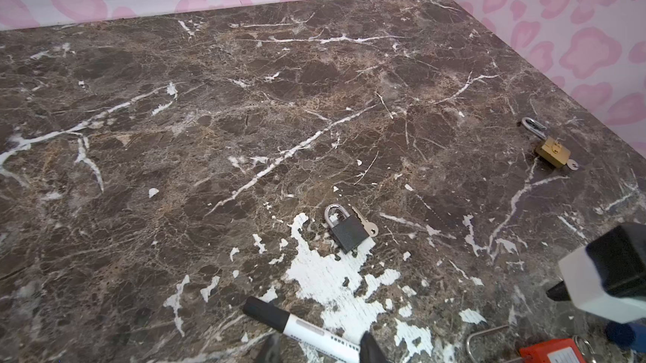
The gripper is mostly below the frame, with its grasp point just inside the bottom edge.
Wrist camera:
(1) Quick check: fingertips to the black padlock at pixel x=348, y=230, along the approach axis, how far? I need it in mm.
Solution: 158 mm
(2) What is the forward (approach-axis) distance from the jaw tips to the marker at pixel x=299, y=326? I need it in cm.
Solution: 8.1 cm
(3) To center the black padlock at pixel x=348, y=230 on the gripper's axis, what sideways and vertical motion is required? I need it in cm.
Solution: right: 3.3 cm / down: 5.1 cm
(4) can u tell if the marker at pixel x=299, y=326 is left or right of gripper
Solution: left
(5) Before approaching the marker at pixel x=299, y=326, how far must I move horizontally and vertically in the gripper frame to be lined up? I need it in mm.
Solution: left: 14 mm / down: 89 mm
